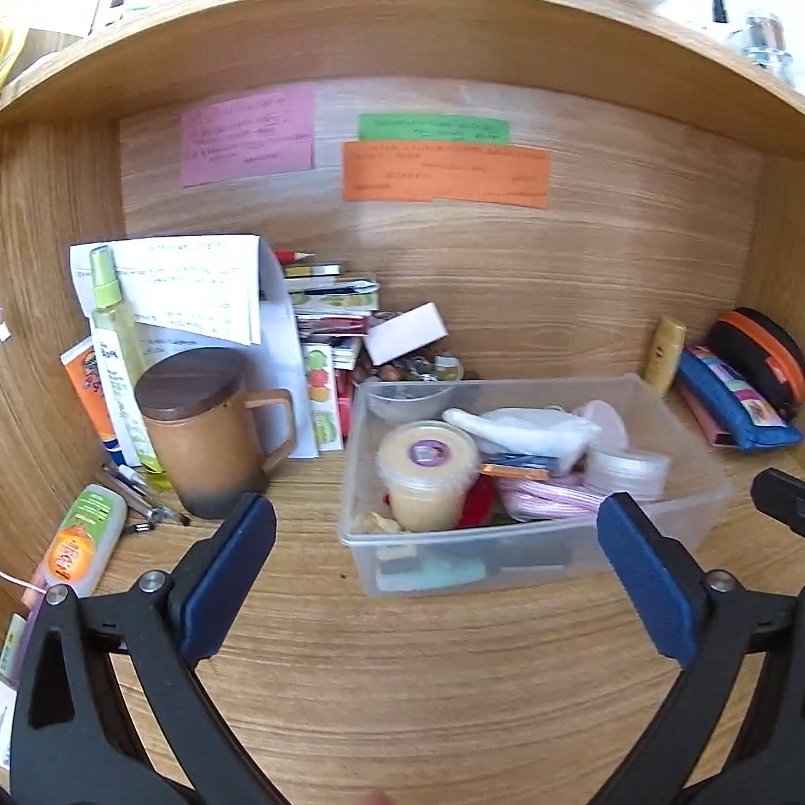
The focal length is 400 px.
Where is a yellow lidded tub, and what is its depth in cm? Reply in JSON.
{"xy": [427, 469], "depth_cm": 25.1}
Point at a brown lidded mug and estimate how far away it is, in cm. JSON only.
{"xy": [211, 433], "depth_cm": 24.0}
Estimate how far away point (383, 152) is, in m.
0.335
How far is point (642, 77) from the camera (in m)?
0.233
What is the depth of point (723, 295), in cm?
43.8
